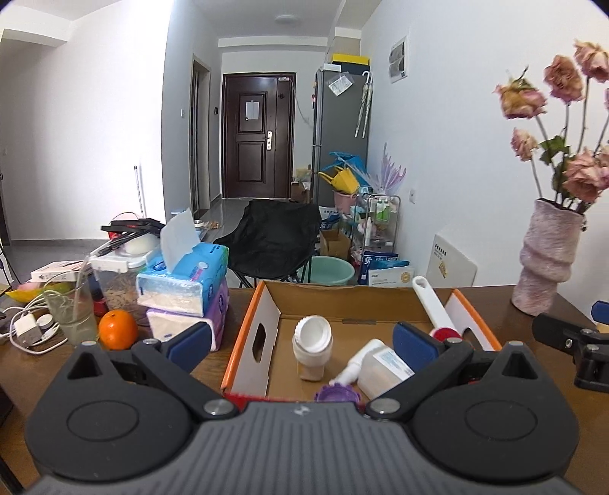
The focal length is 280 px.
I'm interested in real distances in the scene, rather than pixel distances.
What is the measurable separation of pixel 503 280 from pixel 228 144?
428.8 centimetres

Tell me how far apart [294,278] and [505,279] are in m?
0.971

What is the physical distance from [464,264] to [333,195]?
187.6 cm

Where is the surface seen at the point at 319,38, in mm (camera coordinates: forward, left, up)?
(3389, -239, 3243)

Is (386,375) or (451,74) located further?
(451,74)

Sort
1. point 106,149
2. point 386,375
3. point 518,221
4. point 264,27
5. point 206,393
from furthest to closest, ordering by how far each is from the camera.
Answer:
point 264,27
point 106,149
point 518,221
point 386,375
point 206,393

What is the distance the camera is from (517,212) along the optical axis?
0.804 metres

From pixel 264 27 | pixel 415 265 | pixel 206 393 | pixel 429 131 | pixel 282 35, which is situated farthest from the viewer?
pixel 282 35

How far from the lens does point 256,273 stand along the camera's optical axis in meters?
1.424

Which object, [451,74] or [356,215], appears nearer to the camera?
[451,74]

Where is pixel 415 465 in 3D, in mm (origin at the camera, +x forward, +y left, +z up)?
(39, -21, -39)

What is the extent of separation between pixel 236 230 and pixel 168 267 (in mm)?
1324

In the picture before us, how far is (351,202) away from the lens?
242.7 cm

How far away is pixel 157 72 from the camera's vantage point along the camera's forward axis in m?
1.902

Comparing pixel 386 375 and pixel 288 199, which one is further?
pixel 288 199

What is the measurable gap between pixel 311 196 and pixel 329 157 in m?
0.551

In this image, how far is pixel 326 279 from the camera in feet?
6.303

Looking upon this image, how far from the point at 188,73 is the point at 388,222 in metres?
2.688

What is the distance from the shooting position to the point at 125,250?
1.287 ft

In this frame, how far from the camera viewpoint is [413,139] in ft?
5.545

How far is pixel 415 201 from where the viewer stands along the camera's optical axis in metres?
1.708

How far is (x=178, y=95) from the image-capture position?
239.4 cm

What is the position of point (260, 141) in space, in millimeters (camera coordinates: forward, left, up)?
(4241, 683, 1791)
